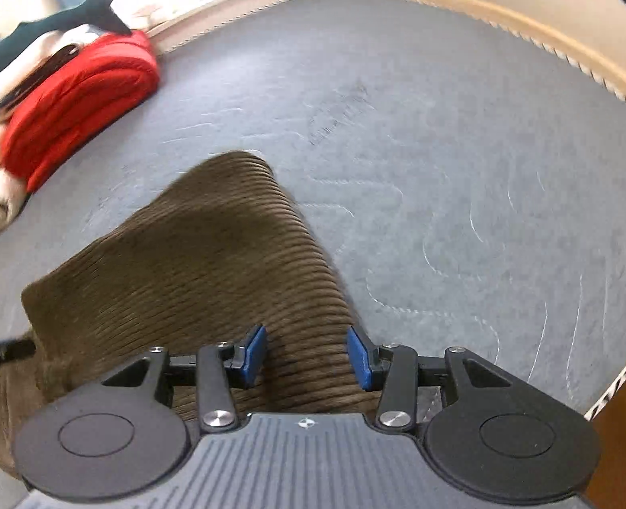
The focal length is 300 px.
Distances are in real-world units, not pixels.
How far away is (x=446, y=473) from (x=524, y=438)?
0.070 feet

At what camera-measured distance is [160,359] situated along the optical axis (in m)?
0.080

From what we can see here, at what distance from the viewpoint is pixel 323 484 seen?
0.130 feet

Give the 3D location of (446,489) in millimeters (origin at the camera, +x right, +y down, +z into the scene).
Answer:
(23, 40, 35)

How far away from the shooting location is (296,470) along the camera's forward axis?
4.3 cm

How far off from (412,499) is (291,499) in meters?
0.020

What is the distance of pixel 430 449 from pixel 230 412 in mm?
44

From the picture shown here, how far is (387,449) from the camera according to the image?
0.048 metres

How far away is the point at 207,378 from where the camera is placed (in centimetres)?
7.3

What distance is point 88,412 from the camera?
0.047 metres

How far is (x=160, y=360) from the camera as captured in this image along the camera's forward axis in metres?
0.080

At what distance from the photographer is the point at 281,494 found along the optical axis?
37 mm

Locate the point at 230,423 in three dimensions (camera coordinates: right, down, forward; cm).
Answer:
(-1.8, 3.6, 5.5)

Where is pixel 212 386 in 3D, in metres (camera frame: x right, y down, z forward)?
(-0.026, 0.034, 0.070)

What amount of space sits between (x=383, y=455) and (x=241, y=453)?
0.027 m

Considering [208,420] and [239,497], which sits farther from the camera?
[208,420]

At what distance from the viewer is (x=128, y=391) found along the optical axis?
0.059m
